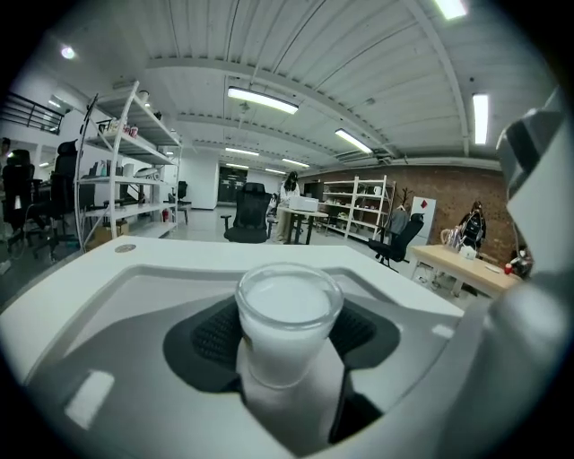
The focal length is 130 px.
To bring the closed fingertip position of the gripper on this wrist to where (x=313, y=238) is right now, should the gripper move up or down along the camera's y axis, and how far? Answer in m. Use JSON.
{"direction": "down", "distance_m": 0.186}

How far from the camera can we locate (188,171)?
13.790ft

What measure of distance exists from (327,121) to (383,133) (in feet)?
3.82

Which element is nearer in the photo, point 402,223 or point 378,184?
point 402,223

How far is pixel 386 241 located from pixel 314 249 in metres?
3.32

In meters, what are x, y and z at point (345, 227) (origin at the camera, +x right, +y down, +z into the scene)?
(1.789, -0.048, 3.897)

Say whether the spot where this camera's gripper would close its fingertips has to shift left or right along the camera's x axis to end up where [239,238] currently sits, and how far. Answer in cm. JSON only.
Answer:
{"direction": "left", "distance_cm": 44.5}

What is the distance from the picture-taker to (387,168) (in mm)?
2936

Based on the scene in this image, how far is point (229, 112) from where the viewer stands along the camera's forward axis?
7.169ft

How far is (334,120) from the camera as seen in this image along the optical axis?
211.8 cm

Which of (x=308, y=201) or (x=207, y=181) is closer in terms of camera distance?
(x=308, y=201)

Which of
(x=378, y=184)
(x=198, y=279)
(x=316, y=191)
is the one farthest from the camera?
(x=316, y=191)

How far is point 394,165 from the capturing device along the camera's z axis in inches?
108.57

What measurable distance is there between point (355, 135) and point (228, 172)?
4.35 metres

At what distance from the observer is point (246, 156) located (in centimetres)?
441.0

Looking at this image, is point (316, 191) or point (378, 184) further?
point (316, 191)

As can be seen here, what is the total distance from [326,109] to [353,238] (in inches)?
127.57

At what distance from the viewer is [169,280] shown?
134 millimetres

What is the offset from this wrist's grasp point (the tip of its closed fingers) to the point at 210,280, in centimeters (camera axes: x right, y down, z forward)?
(-10.7, 1.4, 4.7)

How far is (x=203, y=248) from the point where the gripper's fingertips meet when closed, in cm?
23.3

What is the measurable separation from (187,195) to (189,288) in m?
5.82

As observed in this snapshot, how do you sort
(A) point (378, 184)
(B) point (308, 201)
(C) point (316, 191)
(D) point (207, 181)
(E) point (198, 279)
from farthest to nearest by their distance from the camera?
(D) point (207, 181)
(C) point (316, 191)
(A) point (378, 184)
(B) point (308, 201)
(E) point (198, 279)

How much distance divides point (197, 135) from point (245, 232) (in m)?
4.07

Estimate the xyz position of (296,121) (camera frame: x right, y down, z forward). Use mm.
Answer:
(206, -2262, 2400)

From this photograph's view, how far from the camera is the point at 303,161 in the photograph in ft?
14.91

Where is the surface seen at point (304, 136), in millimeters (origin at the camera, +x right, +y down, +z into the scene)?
(458, -2369, 3062)

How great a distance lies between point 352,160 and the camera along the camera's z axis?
335.2 cm
